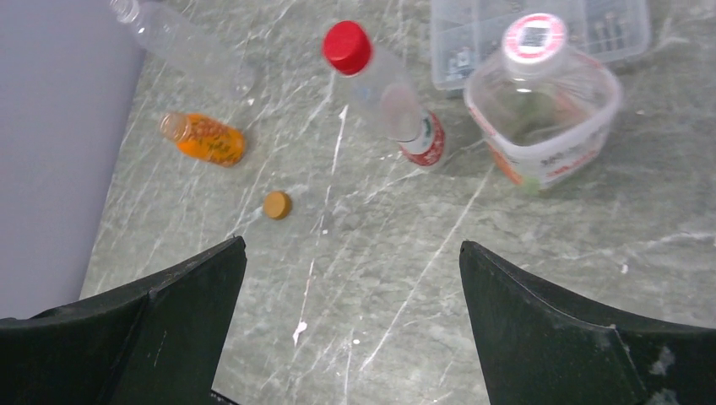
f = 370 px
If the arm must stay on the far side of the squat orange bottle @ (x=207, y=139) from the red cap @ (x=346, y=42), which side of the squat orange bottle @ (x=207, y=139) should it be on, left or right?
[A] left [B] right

A

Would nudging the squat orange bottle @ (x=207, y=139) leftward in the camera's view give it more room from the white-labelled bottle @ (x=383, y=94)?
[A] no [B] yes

B

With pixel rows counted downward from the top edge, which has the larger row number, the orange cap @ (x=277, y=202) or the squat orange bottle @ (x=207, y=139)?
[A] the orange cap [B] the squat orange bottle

A

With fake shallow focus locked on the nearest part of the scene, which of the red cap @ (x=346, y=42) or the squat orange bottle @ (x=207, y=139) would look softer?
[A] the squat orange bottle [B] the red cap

A

